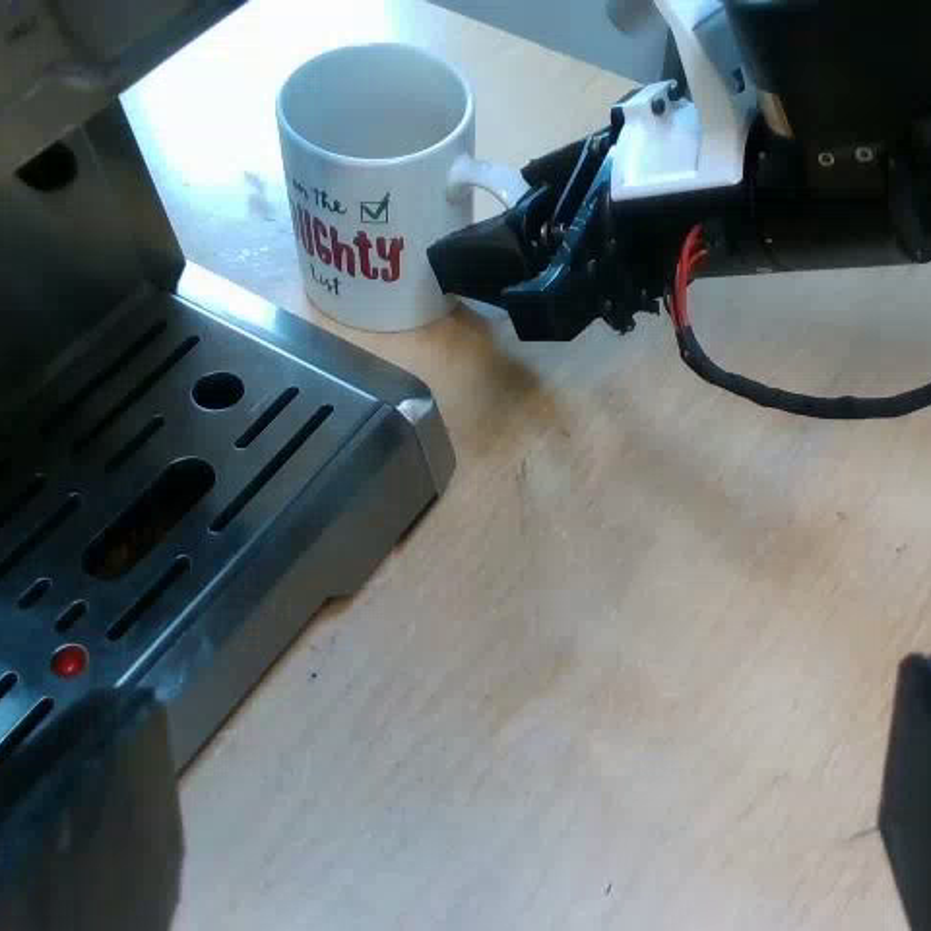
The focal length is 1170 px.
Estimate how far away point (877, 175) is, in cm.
34.5
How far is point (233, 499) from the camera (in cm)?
40.3
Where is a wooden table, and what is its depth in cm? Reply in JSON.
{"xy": [691, 582], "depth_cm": 45.6}
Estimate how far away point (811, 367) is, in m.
0.525
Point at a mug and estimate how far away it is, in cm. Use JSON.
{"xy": [371, 185], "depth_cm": 46.2}
